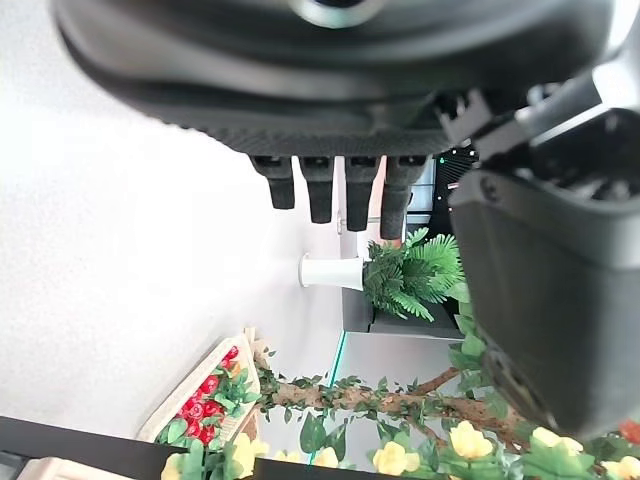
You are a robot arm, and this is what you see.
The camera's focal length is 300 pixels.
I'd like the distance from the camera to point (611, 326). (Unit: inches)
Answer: 2.5 inches from the camera.
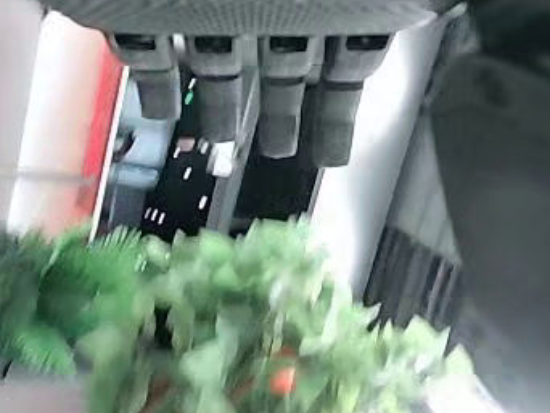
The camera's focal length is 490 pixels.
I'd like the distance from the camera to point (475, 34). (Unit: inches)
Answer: 2.8 inches from the camera.
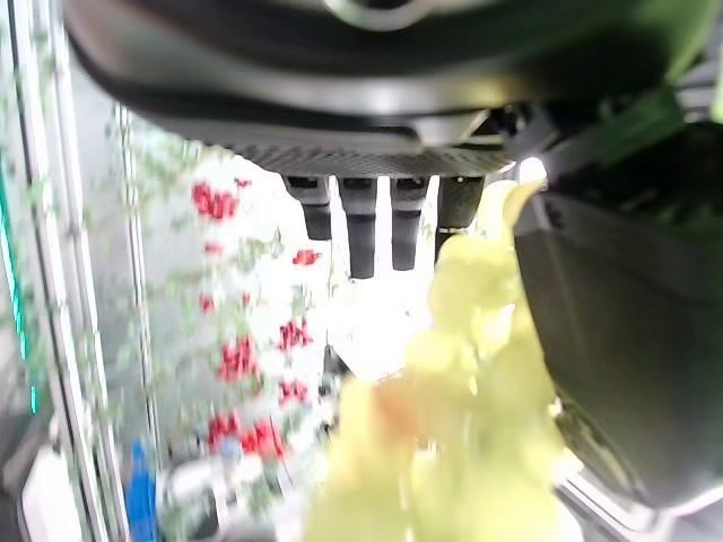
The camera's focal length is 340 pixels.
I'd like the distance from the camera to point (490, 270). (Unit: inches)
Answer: 4.5 inches from the camera.
